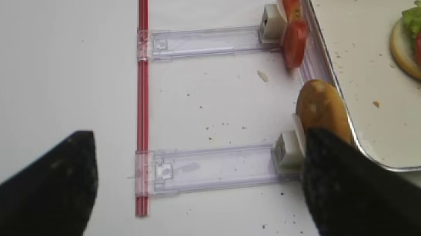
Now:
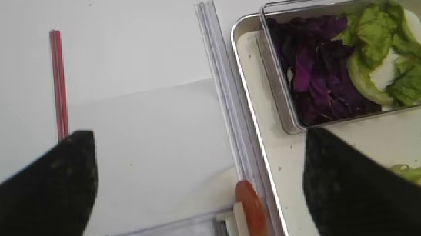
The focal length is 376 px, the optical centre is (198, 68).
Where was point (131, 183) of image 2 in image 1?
[192, 5]
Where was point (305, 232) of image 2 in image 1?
[338, 46]
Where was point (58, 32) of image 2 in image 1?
out of view
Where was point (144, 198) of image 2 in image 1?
[201, 14]
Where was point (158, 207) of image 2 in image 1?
[212, 21]
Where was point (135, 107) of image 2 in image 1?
out of view
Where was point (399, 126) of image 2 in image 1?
out of view
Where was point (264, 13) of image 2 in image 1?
out of view
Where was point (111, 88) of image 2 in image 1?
out of view
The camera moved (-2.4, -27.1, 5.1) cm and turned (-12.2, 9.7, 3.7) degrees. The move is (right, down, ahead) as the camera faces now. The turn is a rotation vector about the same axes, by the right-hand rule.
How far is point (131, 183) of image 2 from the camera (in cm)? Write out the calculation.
Same point in image 1: (192, 5)
Lens distortion: small
Without the rotation = (192, 5) rotated by (12.2, -9.7, -3.7) degrees = (118, -81)
Disparity in y = -81 − 183 = -264 px
Pixels from centre = -81 − 68 = -149 px
Depth = (focal length × move down − pixels from centre × move ahead) ÷ disparity = (376 × (-27.1) − (-149) × 5.1) ÷ (-264) = (-10189.6 − (-759.9)) ÷ (-264) = -9429.7 ÷ (-264) = 35.7 cm
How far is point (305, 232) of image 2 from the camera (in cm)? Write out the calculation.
Same point in image 1: (338, 46)
Lens distortion: small
Without the rotation = (338, 46) rotated by (12.2, -9.7, -3.7) degrees = (269, -41)
Disparity in y = -41 − 232 = -273 px
Pixels from centre = -41 − 68 = -109 px
Depth = (focal length × move down − pixels from centre × move ahead) ÷ disparity = (376 × (-27.1) − (-109) × 5.1) ÷ (-273) = (-10189.6 − (-555.9)) ÷ (-273) = -9633.7 ÷ (-273) = 35.3 cm
